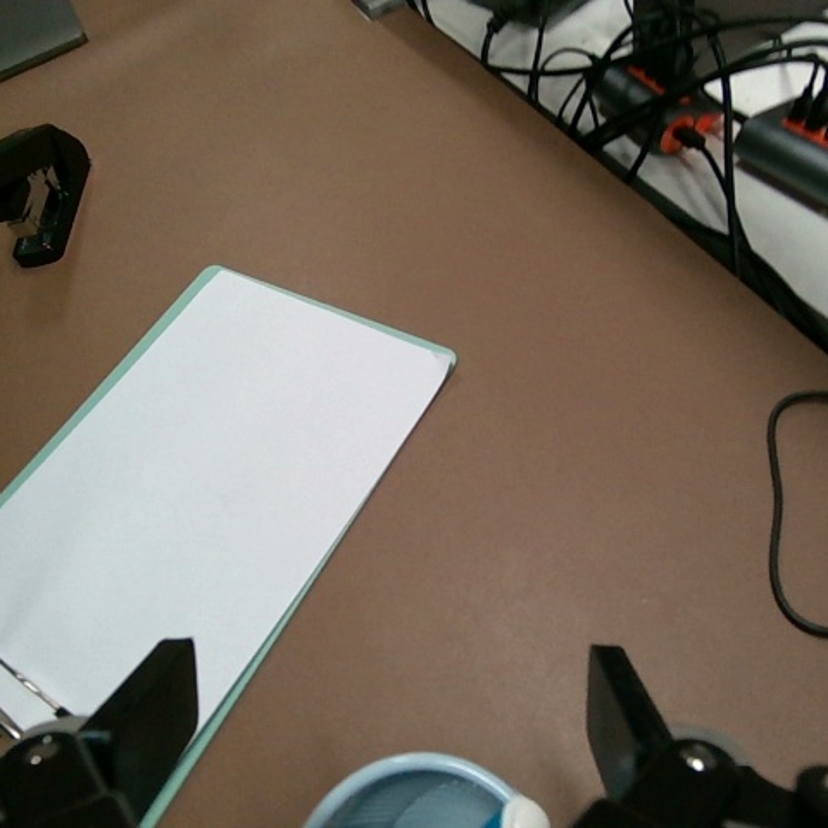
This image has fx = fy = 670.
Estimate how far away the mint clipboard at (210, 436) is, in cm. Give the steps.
True span ≈ 28.2 cm
Opposite edges: (43, 688), (304, 296)
Span in the image = √((304 - 43)² + (688 - 296)²) = 471 px
Distance = focal length · true span / span in the image = 670 · 28.2 / 471 = 40.1 cm
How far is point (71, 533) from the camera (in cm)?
40.0
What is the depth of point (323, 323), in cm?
45.5
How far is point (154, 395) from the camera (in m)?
0.447
